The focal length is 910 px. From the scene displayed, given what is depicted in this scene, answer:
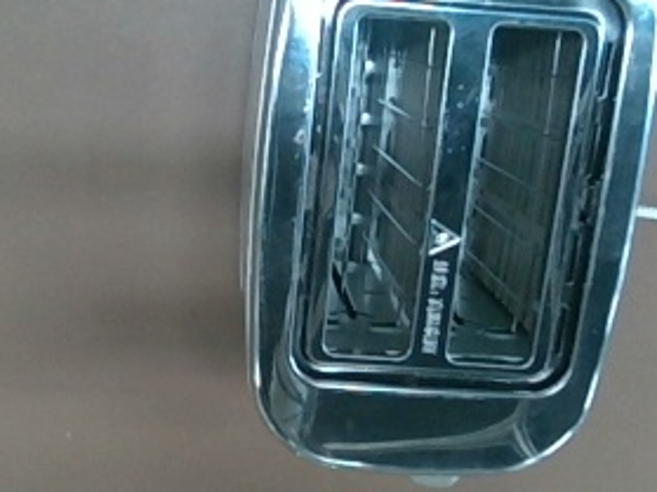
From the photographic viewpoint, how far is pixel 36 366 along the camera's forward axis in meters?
0.559

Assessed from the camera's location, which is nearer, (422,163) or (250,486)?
(422,163)

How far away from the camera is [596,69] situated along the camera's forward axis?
1.207 ft

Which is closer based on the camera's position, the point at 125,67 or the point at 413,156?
the point at 413,156

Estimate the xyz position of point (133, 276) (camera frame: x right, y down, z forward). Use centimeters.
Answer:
(-12.1, 1.9, 55.2)

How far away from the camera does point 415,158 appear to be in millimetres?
404

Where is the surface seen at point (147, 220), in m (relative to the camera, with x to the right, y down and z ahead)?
(-0.110, -0.016, 0.544)

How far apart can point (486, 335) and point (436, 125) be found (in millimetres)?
108

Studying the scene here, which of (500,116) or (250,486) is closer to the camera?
(500,116)

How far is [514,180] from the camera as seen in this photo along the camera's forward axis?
1.427ft

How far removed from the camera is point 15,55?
1.677 ft

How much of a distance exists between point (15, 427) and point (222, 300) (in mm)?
158

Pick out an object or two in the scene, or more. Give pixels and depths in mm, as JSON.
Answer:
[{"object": "toaster", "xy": [455, 196], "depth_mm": 374}]

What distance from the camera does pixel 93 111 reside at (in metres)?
0.524

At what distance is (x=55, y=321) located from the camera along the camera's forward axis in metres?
0.553

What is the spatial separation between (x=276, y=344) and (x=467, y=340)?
3.56 inches

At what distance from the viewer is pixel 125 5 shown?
0.512 metres

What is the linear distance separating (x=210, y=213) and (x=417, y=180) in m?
0.188
